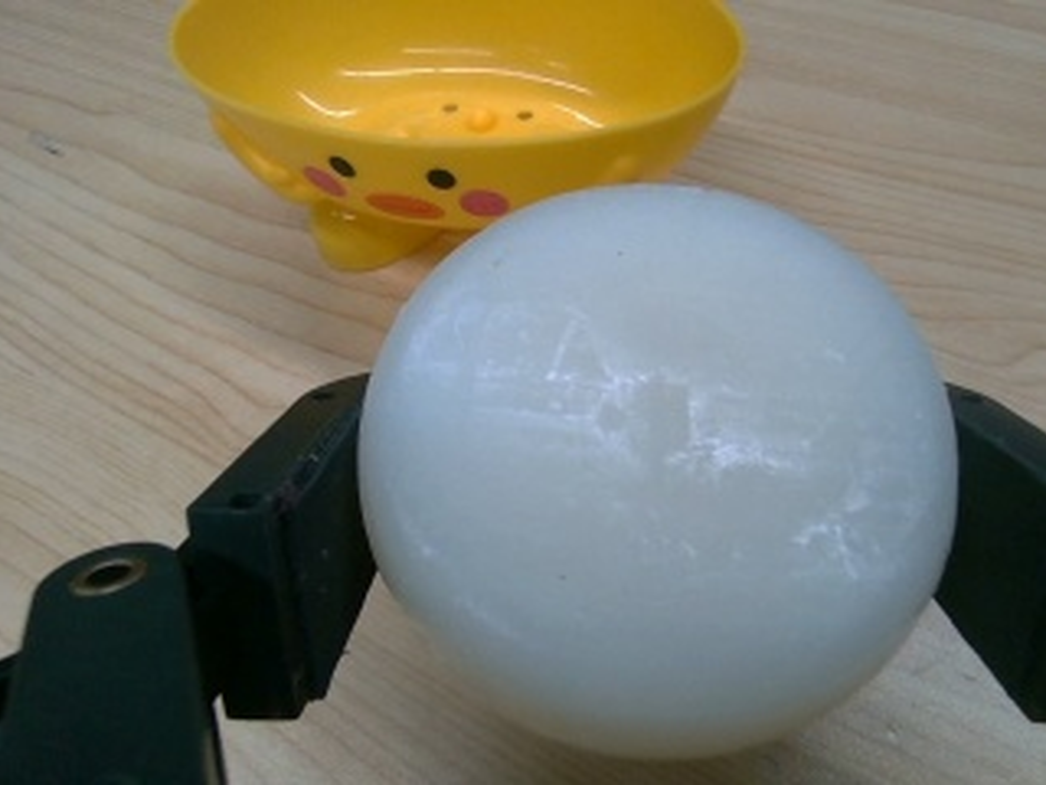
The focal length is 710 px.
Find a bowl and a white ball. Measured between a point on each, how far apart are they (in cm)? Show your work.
Bowl: at (416, 112), depth ~ 18.8 cm
White ball: at (661, 475), depth ~ 6.7 cm
Offset across the image ~ 9.7 cm
Depth offset = 18.8 - 6.7 = 12.1 cm
Total distance = sqrt(offset across the image**2 + depth offset**2) = sqrt(9.7**2 + 12.1**2) = 15.5 cm
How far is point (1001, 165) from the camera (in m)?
0.20
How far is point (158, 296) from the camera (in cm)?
19.0
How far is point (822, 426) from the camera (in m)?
0.07
